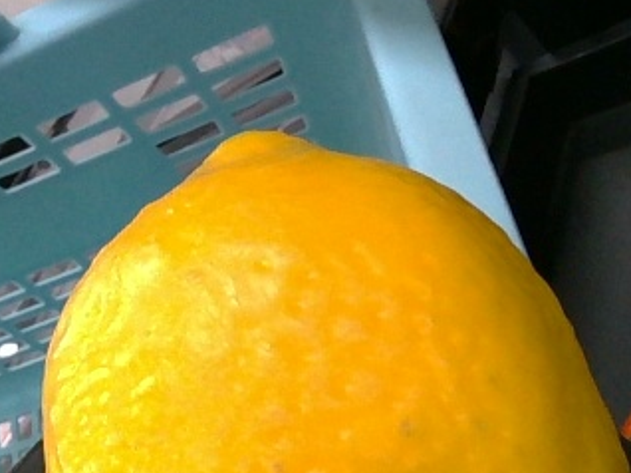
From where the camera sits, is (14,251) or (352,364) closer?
(352,364)

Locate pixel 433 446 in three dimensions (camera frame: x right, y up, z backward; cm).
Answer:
(1.0, -1.7, -6.4)

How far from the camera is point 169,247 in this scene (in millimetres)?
73

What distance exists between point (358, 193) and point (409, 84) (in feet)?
0.394

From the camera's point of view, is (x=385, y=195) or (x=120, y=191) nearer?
(x=385, y=195)

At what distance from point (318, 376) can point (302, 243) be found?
1.2 centimetres

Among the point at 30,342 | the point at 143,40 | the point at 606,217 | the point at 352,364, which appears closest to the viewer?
the point at 352,364

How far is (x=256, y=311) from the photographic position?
0.068m

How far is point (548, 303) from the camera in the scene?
0.077 metres

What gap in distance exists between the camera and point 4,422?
391 mm

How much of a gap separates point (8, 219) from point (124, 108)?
69 millimetres

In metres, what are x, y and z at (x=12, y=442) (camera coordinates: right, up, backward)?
(-0.151, -0.102, -0.380)

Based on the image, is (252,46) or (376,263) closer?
(376,263)

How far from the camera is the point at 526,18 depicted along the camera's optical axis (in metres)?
0.777

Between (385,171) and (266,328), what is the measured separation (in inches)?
0.86

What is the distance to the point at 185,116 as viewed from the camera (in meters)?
0.265

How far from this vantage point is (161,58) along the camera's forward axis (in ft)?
0.802

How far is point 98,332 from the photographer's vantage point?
0.073 m

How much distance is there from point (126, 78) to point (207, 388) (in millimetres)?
196

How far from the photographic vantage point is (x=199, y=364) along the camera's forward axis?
0.067m

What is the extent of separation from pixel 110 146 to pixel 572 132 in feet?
2.040

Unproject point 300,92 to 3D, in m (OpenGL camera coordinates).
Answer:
(-0.005, 0.047, -0.261)

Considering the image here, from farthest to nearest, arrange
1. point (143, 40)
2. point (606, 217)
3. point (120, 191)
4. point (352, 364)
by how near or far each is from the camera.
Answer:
point (606, 217) > point (120, 191) > point (143, 40) > point (352, 364)
